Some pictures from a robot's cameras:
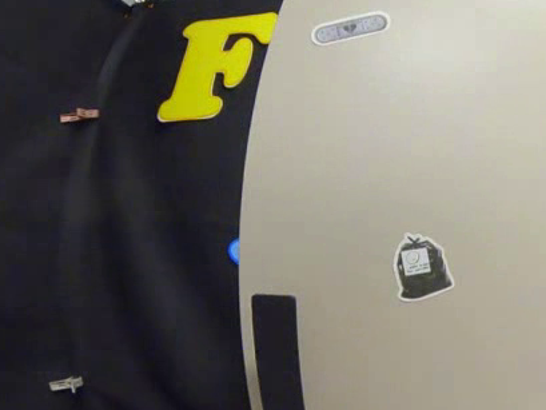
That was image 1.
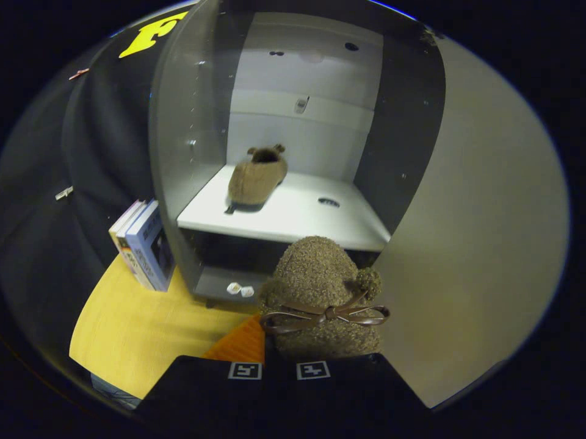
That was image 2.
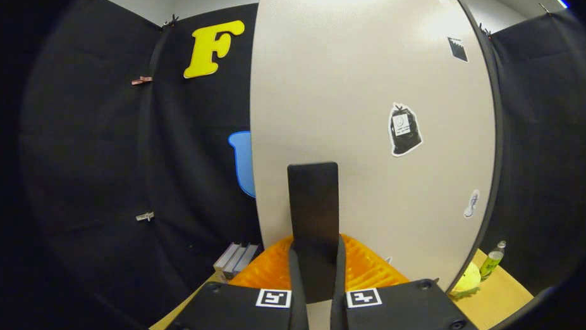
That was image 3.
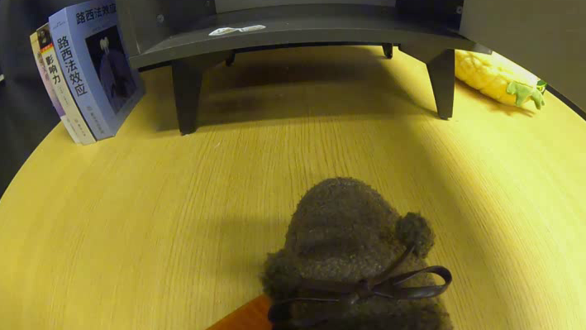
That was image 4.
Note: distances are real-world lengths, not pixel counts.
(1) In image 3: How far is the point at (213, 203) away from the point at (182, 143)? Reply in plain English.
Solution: Somewhere around 30.8 centimeters.
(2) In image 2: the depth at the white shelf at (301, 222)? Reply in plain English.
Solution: It's about 29.6 centimeters away.
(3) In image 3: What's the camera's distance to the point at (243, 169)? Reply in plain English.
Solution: Around 76.6 centimeters.
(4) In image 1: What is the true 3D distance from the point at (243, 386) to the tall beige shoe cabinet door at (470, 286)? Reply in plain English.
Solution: About 73.7 centimeters, straight-line.
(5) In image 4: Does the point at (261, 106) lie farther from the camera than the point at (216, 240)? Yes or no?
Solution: Yes
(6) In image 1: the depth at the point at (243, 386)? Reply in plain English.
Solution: The depth is 87.0 centimeters.
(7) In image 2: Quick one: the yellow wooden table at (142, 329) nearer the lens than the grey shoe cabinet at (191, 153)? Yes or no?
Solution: No
